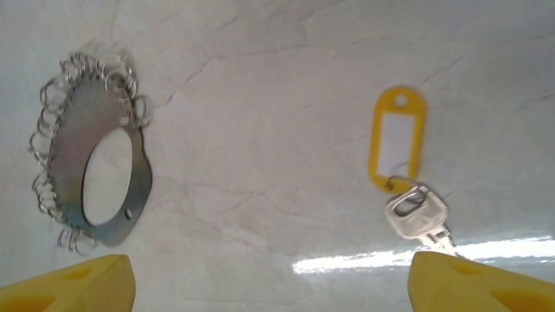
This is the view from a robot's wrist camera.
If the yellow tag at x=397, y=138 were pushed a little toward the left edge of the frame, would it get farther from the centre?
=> no
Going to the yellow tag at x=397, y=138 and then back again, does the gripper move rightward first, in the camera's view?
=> yes
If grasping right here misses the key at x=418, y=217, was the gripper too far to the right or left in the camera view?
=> left
